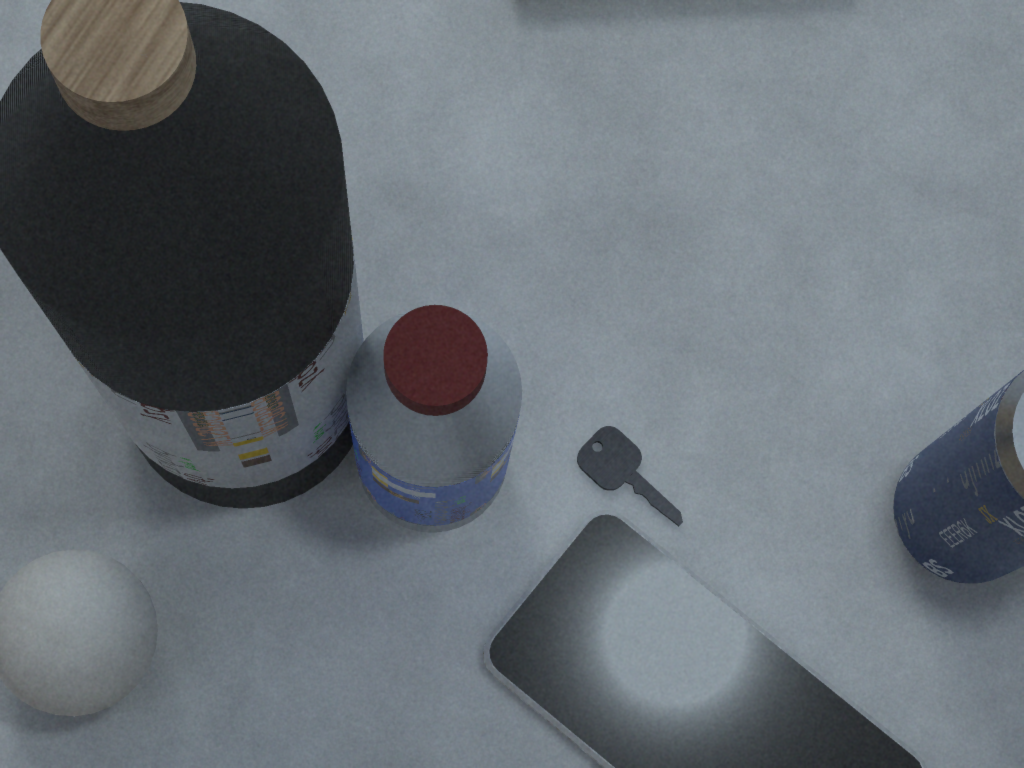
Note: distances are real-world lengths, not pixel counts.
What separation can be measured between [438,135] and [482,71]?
31 millimetres

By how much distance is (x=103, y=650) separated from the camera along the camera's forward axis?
0.619 meters

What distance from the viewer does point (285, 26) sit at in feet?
2.388

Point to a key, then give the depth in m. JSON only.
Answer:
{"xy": [621, 468], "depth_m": 0.690}

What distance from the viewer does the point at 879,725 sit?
66.8 cm

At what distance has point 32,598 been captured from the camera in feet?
2.032

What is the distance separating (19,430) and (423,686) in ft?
0.564

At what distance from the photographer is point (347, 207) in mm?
497

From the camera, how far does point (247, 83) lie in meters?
0.435

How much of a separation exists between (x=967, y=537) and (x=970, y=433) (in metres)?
0.046

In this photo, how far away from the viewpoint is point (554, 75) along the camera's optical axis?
728 mm

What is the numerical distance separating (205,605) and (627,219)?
21.1 centimetres

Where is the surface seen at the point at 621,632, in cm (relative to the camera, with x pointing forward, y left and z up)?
(67.1, -3.9, -8.7)

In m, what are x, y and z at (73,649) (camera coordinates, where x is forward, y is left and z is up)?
(0.615, 0.141, -0.086)

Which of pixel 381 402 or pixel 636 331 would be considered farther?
pixel 636 331

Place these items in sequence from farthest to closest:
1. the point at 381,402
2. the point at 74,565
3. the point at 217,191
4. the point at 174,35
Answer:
the point at 74,565 > the point at 381,402 > the point at 217,191 > the point at 174,35

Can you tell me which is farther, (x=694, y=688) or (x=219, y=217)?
(x=694, y=688)

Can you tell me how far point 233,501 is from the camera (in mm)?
670
